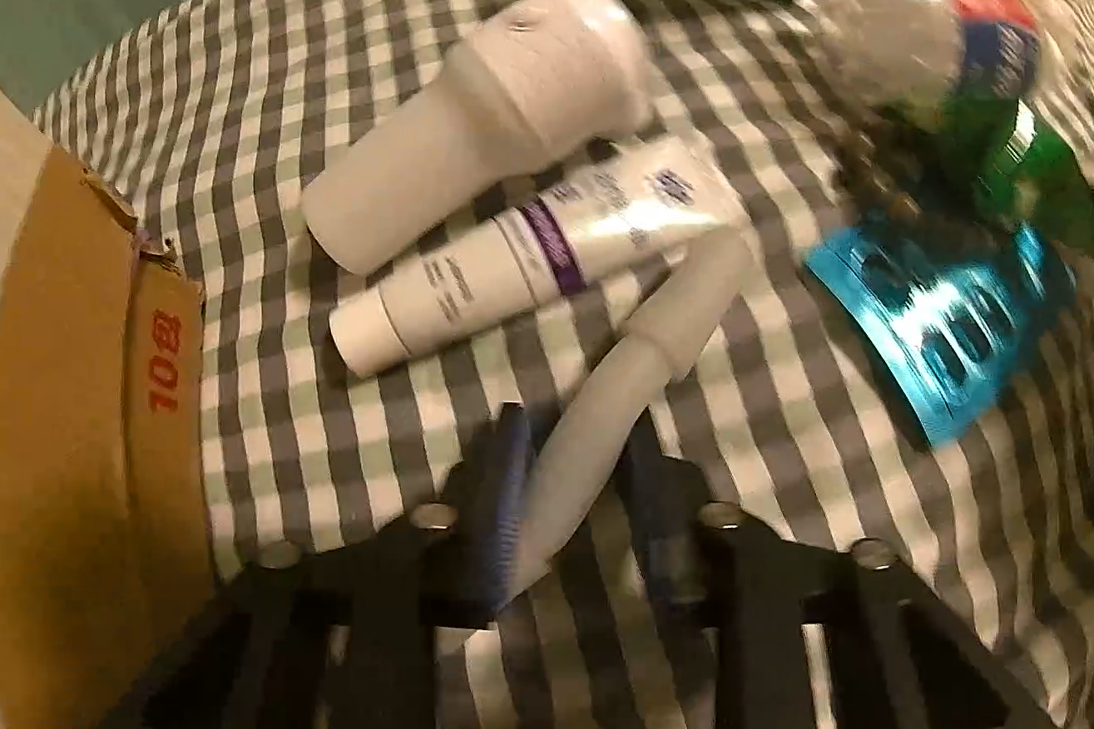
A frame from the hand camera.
Suppose I flip the picture like a mirror. Where does the white cream tube land relative to the blue blister pack: left or right?
1: left
2: right
=> 2
Splitting the photo down the middle, which half would be wrong to throw away if the blue blister pack is needed, left or right?
1: right
2: left
=> 1
If each object's y is its pixel distance from the top edge of the image, which is farther from zero, the white cream tube or the blue blister pack?
1: the white cream tube
2: the blue blister pack
=> 2
